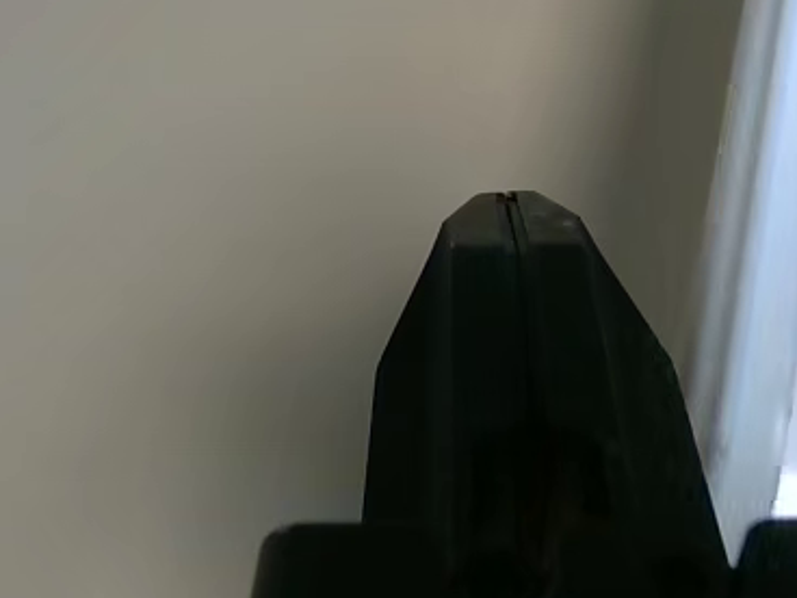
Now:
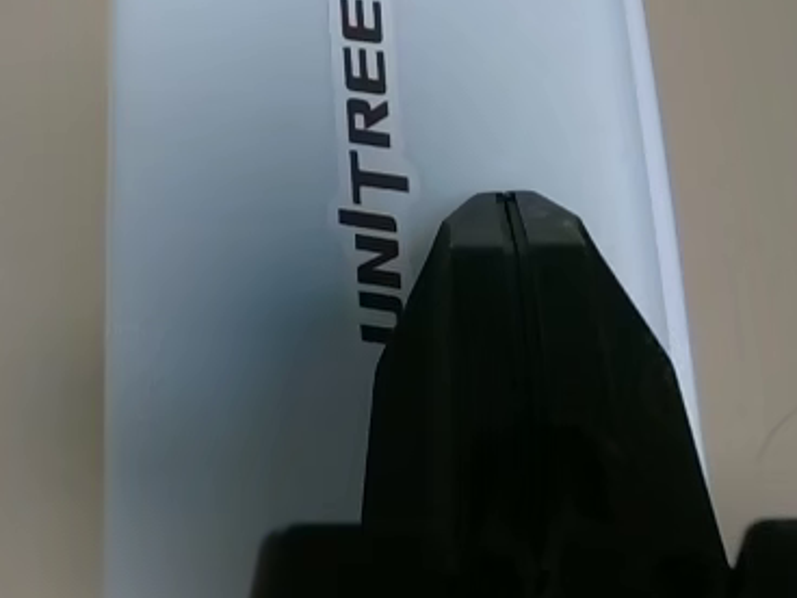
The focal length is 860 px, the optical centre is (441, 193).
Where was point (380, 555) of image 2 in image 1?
on the gripper
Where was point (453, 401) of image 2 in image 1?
on the gripper
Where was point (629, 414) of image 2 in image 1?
on the gripper
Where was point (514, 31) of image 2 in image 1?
out of view
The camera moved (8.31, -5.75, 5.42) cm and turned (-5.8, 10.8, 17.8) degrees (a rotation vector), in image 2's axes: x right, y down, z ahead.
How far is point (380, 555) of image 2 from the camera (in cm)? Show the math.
In image 1: it moves with the camera, so can't triangulate
Depth ≈ 6.1 cm
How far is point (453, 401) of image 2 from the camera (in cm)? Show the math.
In image 1: it moves with the camera, so can't triangulate
Depth ≈ 7.3 cm
